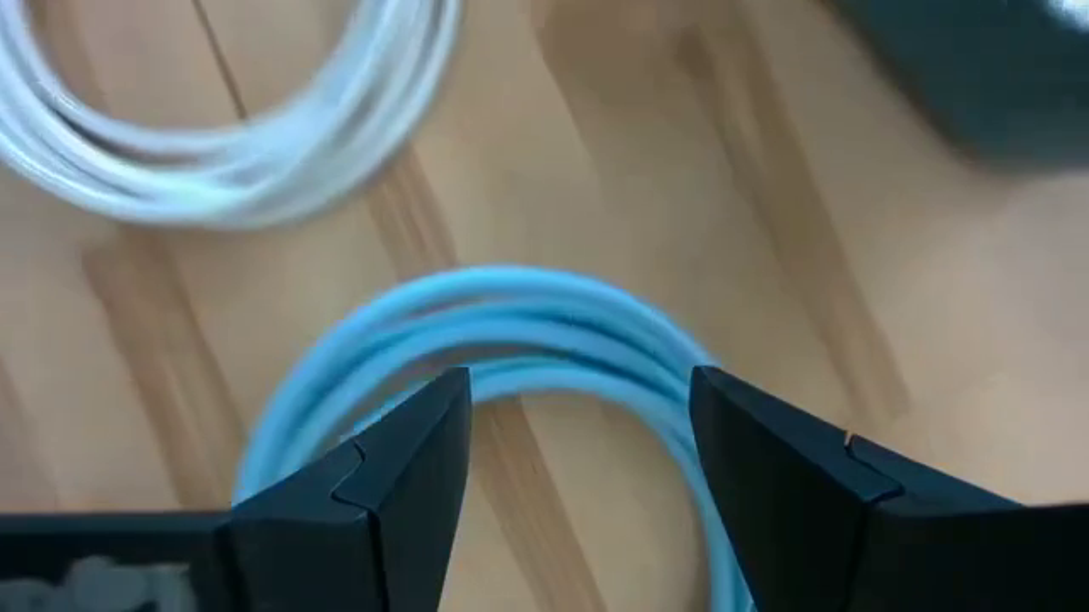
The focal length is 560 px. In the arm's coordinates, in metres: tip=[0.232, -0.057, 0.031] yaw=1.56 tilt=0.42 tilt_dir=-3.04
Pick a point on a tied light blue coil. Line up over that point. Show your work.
Tied light blue coil: pixel (603, 347)
Where the gripper would land: (588, 381)
Error right in the image: about 0.004 m
Error up in the image: about 0.009 m
Image right, in the arm's axes = (cos(yaw), sin(yaw)) = (cos(1.56), sin(1.56)) = (0.011, 1.000)
Image up, in the arm's axes = (-sin(yaw), cos(yaw)) = (-1.000, 0.011)
Move = error right * image right + error up * image up = 0.004 * (0.011, 1.000) + 0.009 * (-1.000, 0.011) = (-0.009, 0.004) m
Goal = tip + move = (0.232, -0.057) + (-0.009, 0.004) = (0.223, -0.053) m
Length of the move = sqrt((-0.009)^2 + 0.004^2) = 0.010 m
Lined up to begin with (within 0.02 m)? 0.010 < 0.02, so yes
